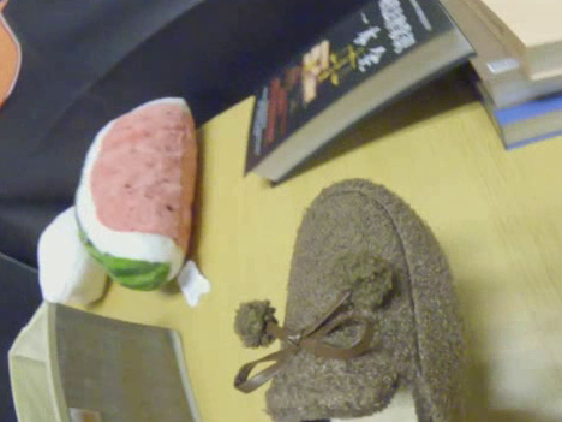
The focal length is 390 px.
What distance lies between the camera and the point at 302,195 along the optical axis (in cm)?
41.3

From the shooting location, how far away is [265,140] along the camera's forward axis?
1.374 feet

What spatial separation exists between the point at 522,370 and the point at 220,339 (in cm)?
29.2

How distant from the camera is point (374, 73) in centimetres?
31.5

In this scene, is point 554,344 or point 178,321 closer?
point 554,344

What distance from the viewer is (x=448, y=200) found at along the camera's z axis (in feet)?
1.01

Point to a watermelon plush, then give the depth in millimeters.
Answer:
(137, 191), 428 millimeters

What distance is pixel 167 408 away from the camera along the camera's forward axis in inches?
13.13

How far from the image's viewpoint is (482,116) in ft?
1.10

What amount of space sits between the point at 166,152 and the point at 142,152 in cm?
3.4

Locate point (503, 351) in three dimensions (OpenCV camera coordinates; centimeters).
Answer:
(14.4, 10.9, 21.2)

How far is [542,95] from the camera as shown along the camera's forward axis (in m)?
0.26

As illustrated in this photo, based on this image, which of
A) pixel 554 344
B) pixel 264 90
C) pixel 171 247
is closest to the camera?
pixel 554 344

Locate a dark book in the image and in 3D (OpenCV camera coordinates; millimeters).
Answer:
[353, 71], at (55, -150, 343)

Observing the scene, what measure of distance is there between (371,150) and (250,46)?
39.5cm

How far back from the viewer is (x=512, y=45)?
0.24 m

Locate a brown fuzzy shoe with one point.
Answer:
(370, 311)

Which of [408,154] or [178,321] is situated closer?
[408,154]

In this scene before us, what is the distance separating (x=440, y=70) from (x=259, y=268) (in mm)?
273

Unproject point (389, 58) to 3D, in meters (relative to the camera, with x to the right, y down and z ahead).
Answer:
(0.078, -0.154, 0.306)
